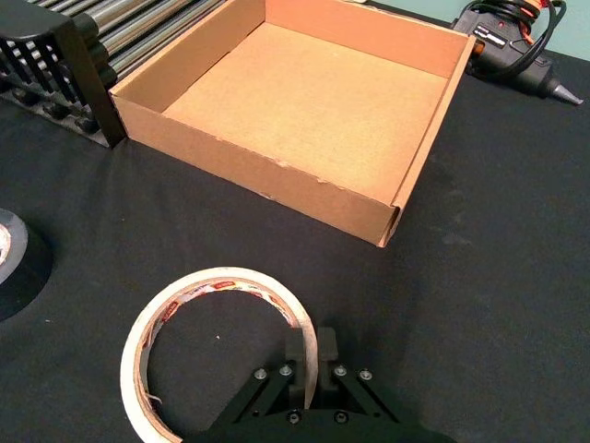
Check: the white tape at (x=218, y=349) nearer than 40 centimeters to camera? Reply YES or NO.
YES
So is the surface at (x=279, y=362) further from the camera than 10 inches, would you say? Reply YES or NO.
NO
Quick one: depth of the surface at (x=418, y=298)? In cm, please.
19.9 centimeters
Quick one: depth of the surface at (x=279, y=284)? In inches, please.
7.6 inches
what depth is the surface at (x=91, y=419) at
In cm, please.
16.1 centimeters
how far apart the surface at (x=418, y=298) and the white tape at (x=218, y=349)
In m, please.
0.110 meters
